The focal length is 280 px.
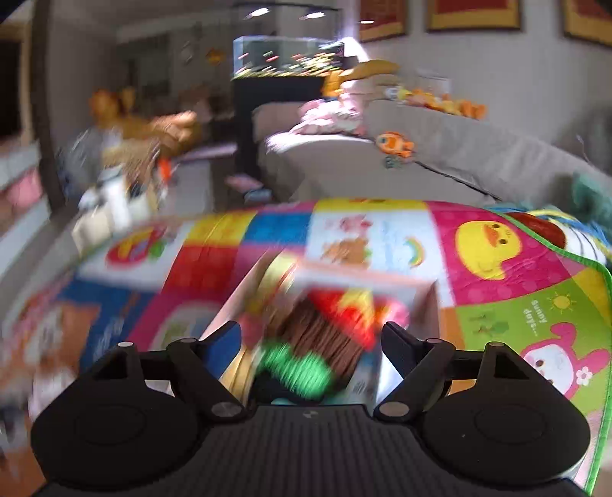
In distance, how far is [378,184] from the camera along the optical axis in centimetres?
98.2

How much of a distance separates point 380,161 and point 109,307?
1180 mm

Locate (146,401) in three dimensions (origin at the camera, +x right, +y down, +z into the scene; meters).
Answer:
(-0.038, 0.033, 0.052)

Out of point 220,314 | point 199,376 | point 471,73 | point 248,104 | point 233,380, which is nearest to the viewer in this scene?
point 199,376

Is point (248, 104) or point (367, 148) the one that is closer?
point (367, 148)

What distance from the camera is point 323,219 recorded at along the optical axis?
444 millimetres

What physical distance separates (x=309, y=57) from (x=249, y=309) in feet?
7.942

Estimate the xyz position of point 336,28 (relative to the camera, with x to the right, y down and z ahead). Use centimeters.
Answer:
(25.3, -220.4, 207.6)

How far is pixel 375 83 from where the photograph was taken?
60.24 inches

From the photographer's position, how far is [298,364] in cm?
19.9

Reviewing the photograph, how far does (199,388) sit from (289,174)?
1300mm

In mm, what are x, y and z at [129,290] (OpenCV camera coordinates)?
(-254, 45, 343)

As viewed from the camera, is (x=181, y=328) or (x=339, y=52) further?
(x=339, y=52)

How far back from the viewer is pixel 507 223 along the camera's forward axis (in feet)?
1.277

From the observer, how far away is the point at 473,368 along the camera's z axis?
0.266 feet

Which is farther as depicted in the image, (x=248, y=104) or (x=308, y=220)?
(x=248, y=104)

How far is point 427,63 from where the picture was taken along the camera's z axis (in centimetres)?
127.6

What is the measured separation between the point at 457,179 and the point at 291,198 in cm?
69.3

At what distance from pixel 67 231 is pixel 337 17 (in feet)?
8.973

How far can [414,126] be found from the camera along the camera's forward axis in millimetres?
1264

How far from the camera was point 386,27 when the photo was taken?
1.463m

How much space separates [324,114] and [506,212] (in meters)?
1.582

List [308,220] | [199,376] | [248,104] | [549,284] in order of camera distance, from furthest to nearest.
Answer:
[248,104] > [308,220] > [549,284] > [199,376]
